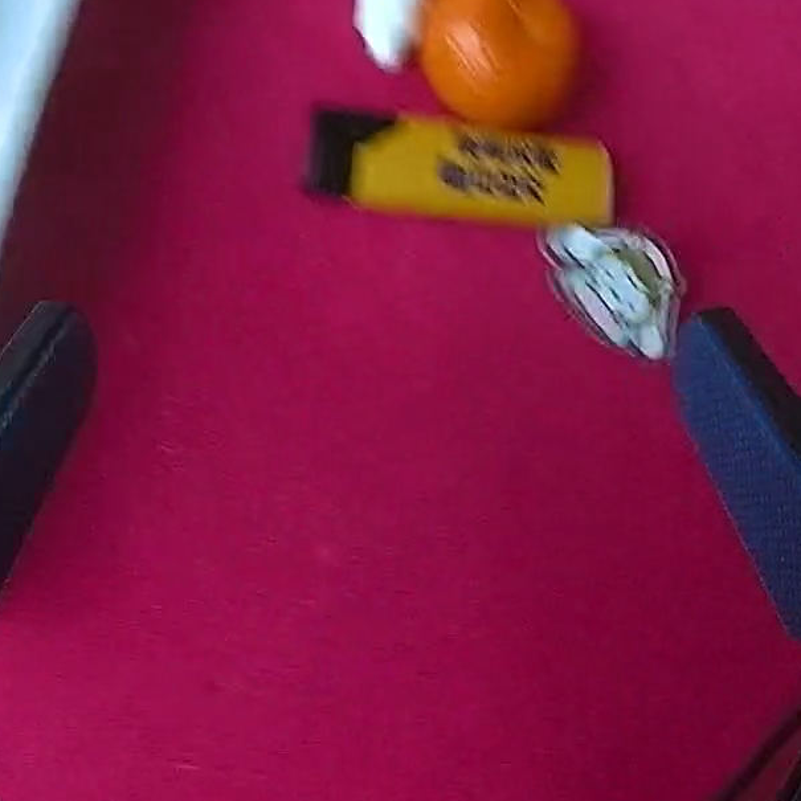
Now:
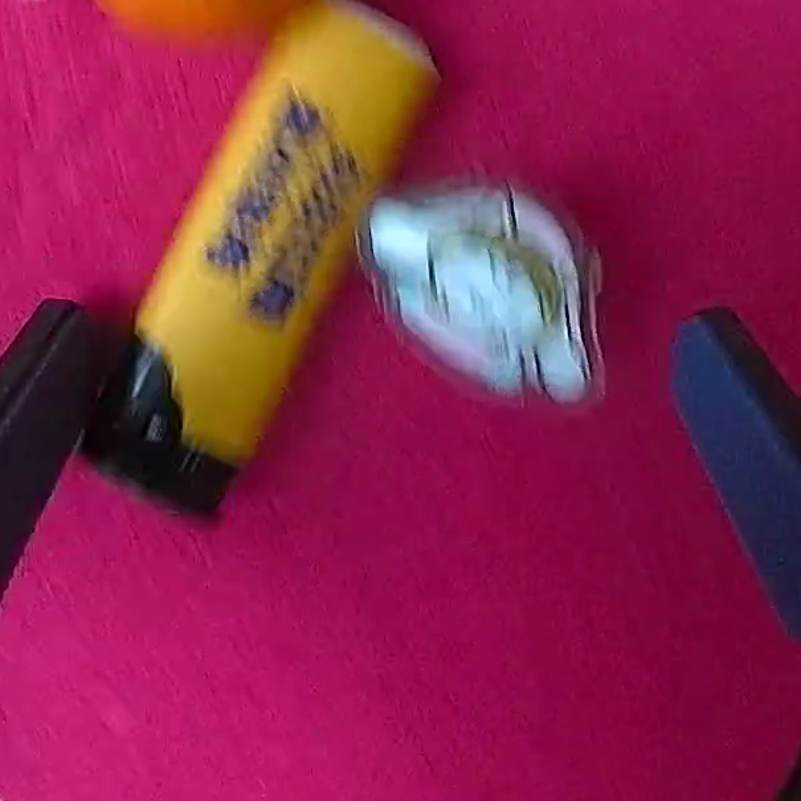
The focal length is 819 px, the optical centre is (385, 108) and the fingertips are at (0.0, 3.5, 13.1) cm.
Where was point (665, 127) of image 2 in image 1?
[737, 231]
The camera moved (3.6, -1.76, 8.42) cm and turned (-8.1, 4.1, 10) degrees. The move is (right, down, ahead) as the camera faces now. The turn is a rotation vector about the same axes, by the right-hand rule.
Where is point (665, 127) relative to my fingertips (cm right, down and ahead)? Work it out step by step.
In image 1: (737, 231)
Lens distortion: noticeable, but triangulation still works here
Without the rotation = (737, 231) rotated by (8.1, -4.1, -10) degrees = (673, 57)
Disparity in y = 57 - 127 = -70 px
Pixels from centre = 57 - 108 = -51 px
Depth = (focal length · move down - pixels from centre · move ahead) / disparity = (819 · (-1.76) - (-51) · 8.42) / (-70) = (-1441.44 - (-429.42)) / (-70) = -1012.02 / (-70) = 14.5 cm
Right of the camera ≈ 5.1 cm
Down from the camera ≈ 0.3 cm
Offset = (right, down, depth) - fingertips = (5.1, 0.3, 14.5) - (0.0, 3.5, 13.1) = (5.1, -3.2, 1.4) cm
Between the fingers? no
